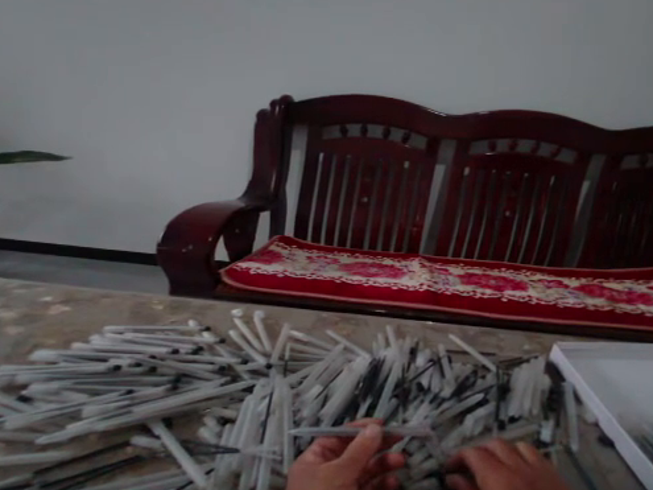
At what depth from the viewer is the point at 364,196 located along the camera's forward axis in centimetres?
142.8

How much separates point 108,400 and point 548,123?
1.453 metres

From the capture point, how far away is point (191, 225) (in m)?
1.028

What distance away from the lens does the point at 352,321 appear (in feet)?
2.153

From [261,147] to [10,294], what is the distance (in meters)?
0.917

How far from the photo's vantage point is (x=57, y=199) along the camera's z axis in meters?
1.655

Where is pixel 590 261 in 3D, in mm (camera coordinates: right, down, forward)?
(934, 75, 1353)

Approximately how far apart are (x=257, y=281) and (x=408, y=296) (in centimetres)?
37.3

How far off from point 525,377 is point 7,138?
1.945 metres

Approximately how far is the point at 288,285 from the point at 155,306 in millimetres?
381

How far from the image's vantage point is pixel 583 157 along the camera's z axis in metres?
1.290

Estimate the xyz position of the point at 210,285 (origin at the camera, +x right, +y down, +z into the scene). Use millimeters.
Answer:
(-268, 131, 1033)

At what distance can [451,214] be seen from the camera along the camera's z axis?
1403 mm

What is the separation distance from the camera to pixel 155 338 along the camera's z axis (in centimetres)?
57.9

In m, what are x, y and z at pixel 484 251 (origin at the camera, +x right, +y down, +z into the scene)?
(0.566, 0.032, 1.417)

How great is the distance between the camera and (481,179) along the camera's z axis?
4.457 feet

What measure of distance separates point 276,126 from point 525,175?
835 millimetres

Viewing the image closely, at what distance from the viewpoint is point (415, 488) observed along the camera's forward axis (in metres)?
0.350
